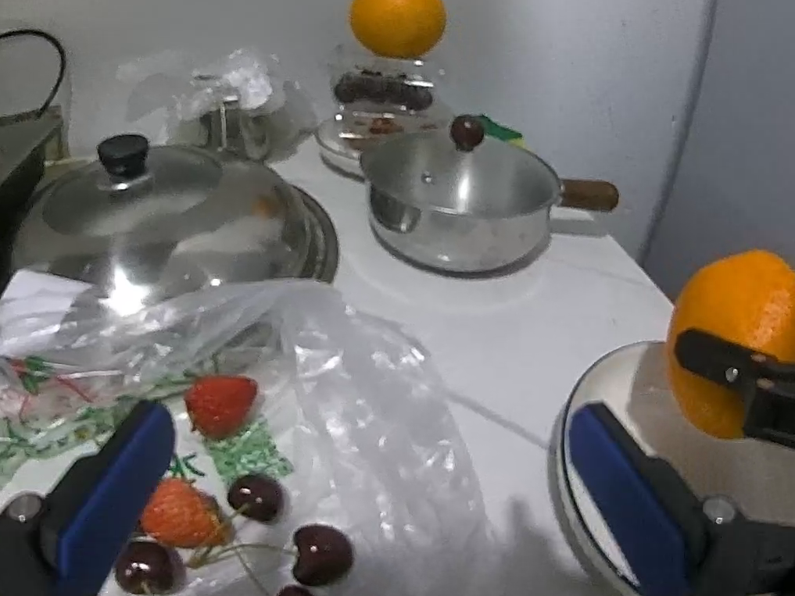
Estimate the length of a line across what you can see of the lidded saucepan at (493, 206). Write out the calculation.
Actual size ≈ 12.2 cm
Opposite edges: (467, 115), (511, 265)
Apparent size = √((511 - 467)² + (265 - 115)²) = 156 px
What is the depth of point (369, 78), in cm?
47.4
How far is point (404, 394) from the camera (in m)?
0.207
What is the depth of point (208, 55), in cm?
53.3
